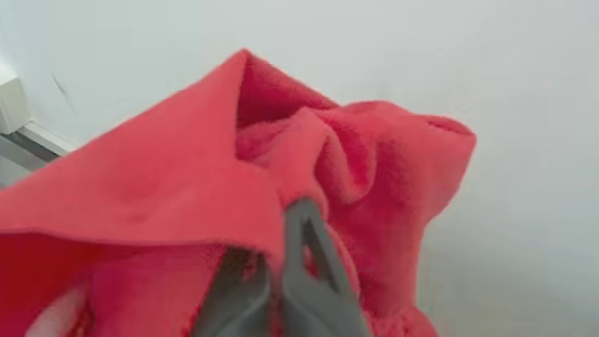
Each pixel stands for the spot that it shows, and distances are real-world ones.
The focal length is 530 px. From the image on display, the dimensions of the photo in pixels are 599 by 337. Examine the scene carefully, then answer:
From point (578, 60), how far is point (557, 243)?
0.514ft

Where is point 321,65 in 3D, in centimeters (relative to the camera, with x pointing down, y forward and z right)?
(-8.9, 46.4, 1.8)

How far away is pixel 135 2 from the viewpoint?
52.5cm

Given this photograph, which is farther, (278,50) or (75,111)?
(75,111)

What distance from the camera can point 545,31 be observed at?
37.2 centimetres

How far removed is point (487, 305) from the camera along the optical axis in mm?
353

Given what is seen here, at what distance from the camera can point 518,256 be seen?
467mm

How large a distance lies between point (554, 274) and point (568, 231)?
4.8 centimetres

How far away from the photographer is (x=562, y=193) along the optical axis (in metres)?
0.421

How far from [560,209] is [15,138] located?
690mm

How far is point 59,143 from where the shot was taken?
70.5cm

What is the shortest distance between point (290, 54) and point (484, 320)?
27.1 cm

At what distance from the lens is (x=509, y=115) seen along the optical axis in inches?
16.17

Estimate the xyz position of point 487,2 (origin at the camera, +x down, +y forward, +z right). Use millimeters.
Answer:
(-115, 380, 131)

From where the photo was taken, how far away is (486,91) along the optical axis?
1.346ft

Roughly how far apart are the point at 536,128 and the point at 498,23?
0.279ft

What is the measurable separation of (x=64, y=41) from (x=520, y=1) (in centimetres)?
48.7

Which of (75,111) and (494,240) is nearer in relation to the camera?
(494,240)

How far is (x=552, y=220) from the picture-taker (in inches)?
17.15

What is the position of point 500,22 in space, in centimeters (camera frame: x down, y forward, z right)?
(-10.2, 38.2, 14.1)
